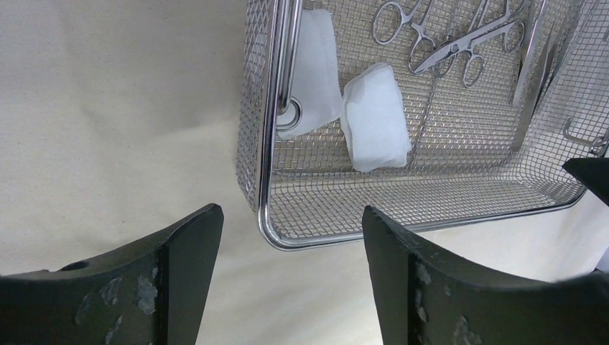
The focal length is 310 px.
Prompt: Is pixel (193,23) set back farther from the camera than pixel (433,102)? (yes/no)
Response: no

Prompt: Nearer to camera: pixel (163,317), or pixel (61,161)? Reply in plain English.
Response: Looking at pixel (163,317) and pixel (61,161), what sits nearer the lens is pixel (163,317).

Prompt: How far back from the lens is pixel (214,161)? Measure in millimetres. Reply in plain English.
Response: From the lens, pixel (214,161) is about 202mm away.

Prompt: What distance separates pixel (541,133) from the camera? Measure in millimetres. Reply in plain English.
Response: Pixel (541,133) lies at roughly 338mm from the camera.

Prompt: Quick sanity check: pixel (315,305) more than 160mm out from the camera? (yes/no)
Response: yes

